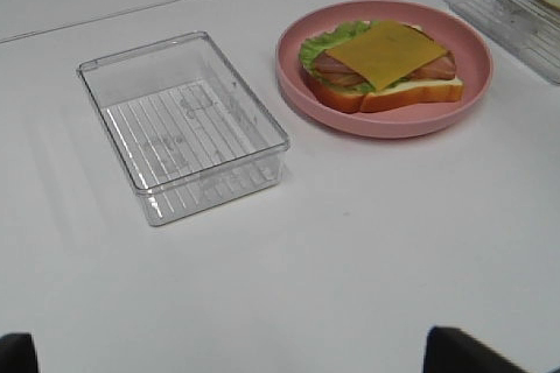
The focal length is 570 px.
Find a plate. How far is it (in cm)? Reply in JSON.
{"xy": [426, 117], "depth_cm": 54.9}
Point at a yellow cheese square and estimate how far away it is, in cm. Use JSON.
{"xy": [392, 49], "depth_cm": 56.9}
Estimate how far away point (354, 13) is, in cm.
64.2
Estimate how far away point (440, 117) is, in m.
0.52
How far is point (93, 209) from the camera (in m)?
0.49
